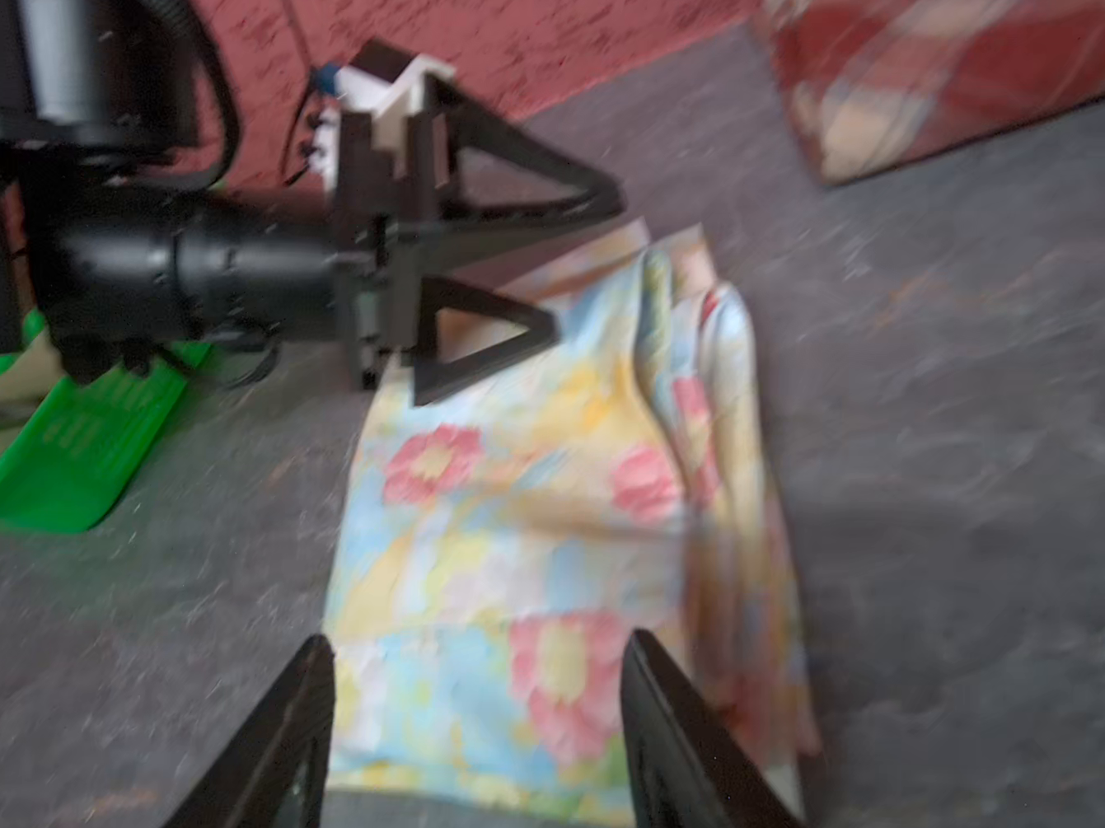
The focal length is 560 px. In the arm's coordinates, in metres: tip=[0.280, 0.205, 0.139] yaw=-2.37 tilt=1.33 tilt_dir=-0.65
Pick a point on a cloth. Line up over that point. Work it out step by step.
Cloth: pixel (526, 554)
Going straight down, the gripper lands at: (688, 808)
Offset right in the image ≈ -0.028 m
Offset up in the image ≈ 0.069 m
Image right, in the arm's axes = (cos(yaw), sin(yaw)) = (cos(-2.37), sin(-2.37)) = (-0.717, -0.697)
Image up, in the arm's axes = (-sin(yaw), cos(yaw)) = (0.697, -0.717)
Move = offset right · image right + offset up · image up = -0.028 · (-0.717, -0.697) + 0.069 · (0.697, -0.717) = (0.068, -0.030) m
Goal = tip + move = (0.280, 0.205) + (0.068, -0.030) = (0.348, 0.175) m
Distance to move = √(0.068² + (-0.030)²) = 0.074 m
Lined up to begin with (within 0.02 m)? 0.074 ≥ 0.02, so no
